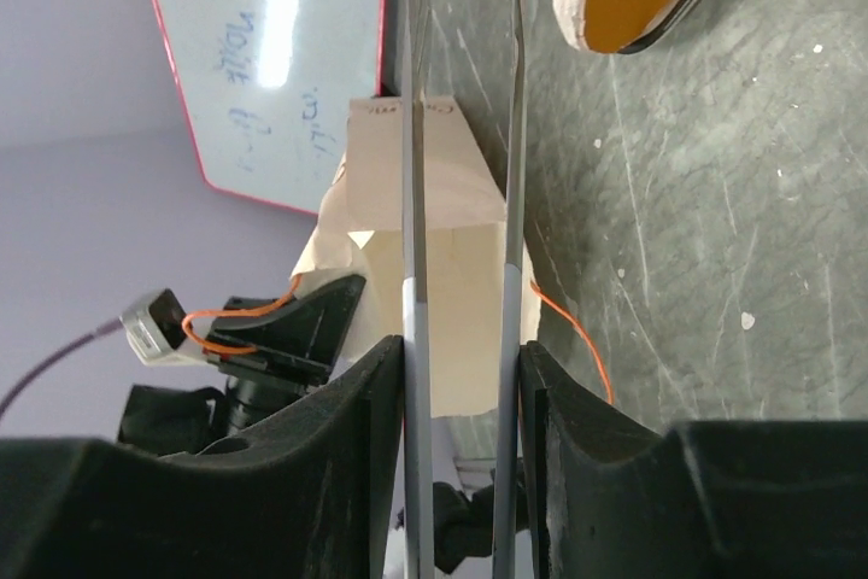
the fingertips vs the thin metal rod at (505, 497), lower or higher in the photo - Higher
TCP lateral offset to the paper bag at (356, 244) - Left: 8.8 cm
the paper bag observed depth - 37.8 cm
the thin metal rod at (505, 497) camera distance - 13.0 cm
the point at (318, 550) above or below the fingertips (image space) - Below
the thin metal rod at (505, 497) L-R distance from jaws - Right: 1.1 cm
